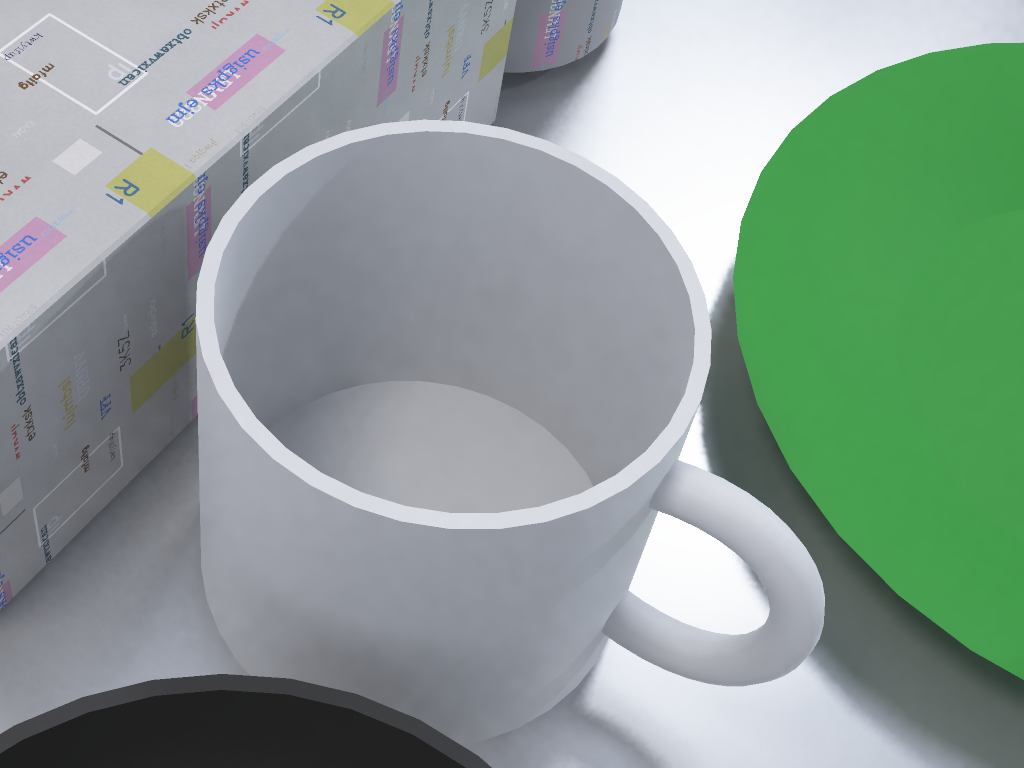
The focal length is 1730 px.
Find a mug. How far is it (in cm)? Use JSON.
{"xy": [461, 394], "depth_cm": 39.2}
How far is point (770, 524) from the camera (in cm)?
29.9
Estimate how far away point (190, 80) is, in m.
0.336
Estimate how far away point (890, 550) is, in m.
0.365
